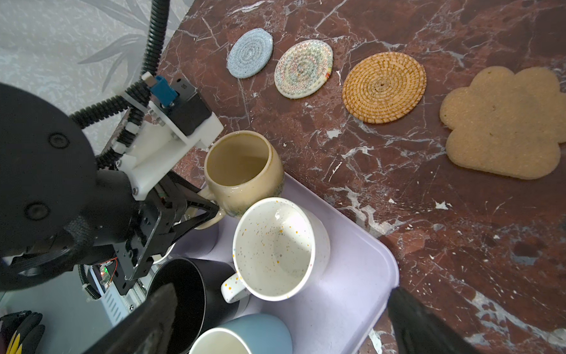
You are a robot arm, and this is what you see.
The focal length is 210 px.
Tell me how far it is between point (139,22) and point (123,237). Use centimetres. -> roughly 63.9 centimetres
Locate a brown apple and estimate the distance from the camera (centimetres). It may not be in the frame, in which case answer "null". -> null
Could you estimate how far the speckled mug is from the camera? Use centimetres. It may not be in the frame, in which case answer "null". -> Close to 29.9 centimetres.
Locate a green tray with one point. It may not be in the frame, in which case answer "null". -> null
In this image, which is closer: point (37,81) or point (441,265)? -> Should be point (441,265).
